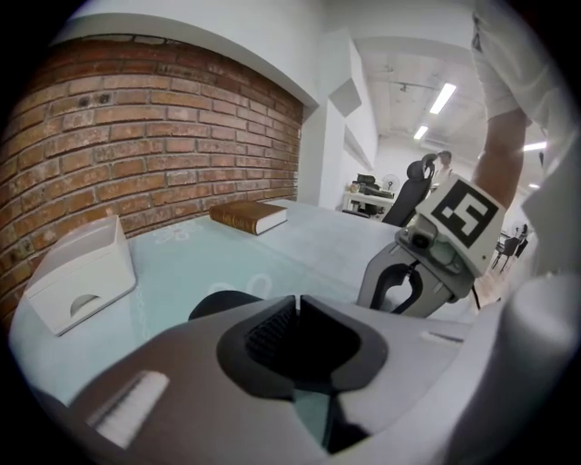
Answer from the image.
**Question:** From where this photo was taken, how far away is pixel (402, 173)? (Unit: centimeters)
**Answer:** 338.7 centimetres

**Question:** How far away does pixel (388, 202) sit from the point where this was shot? (Unit: centimeters)
**Answer:** 122.8 centimetres

**Question:** Which is nearest the camera out of pixel (350, 172) and pixel (343, 240)?
**Answer:** Pixel (343, 240)

**Question:** Estimate depth: pixel (189, 123). (Unit: centimeters)
**Answer:** 33.9 centimetres

